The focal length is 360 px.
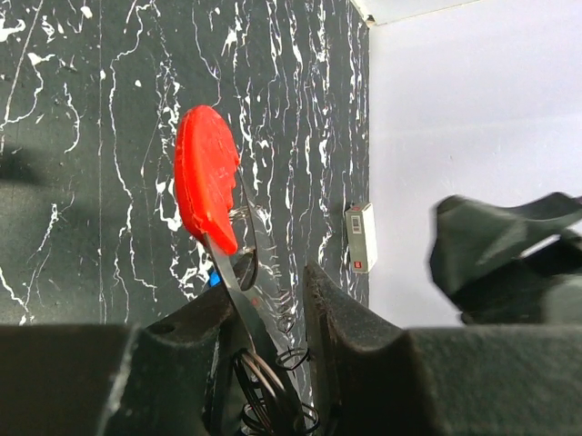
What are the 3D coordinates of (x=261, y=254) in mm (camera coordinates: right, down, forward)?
(-9, 14, 141)

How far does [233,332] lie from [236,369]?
12mm

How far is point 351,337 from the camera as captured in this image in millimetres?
67

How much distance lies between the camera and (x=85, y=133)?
214 mm

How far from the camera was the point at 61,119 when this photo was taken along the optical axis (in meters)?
0.20

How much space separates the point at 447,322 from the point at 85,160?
0.70m

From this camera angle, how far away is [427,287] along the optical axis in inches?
28.34

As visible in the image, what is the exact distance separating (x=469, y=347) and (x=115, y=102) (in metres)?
0.25

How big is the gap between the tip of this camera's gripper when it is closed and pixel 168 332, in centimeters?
8.1

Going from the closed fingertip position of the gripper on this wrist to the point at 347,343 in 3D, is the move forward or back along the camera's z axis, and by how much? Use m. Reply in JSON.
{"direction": "back", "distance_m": 0.092}

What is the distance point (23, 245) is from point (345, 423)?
0.630 ft

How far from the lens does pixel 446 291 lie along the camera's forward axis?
0.21m

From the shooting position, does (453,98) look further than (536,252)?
Yes

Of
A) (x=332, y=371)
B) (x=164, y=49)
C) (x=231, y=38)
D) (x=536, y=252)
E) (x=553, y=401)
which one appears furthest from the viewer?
(x=231, y=38)

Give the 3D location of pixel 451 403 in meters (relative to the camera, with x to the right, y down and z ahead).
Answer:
(0.014, 0.015, 0.030)

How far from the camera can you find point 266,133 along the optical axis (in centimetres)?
39.3

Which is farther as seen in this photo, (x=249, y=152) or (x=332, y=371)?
(x=249, y=152)

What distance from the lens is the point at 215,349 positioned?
2.76 inches

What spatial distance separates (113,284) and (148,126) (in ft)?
0.37

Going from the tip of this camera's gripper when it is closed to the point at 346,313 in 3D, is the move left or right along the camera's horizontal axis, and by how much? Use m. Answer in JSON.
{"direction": "right", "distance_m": 0.017}

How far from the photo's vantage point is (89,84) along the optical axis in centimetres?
21.6

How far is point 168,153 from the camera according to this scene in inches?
10.71

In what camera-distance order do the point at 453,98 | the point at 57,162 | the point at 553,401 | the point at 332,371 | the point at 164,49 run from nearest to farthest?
1. the point at 553,401
2. the point at 332,371
3. the point at 57,162
4. the point at 164,49
5. the point at 453,98

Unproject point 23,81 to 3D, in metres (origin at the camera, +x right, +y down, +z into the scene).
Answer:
(-0.137, -0.073, 0.185)

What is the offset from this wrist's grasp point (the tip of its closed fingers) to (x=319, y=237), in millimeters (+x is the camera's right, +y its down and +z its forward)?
(53, 6, 370)

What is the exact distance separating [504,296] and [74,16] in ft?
0.99

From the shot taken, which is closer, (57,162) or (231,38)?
(57,162)
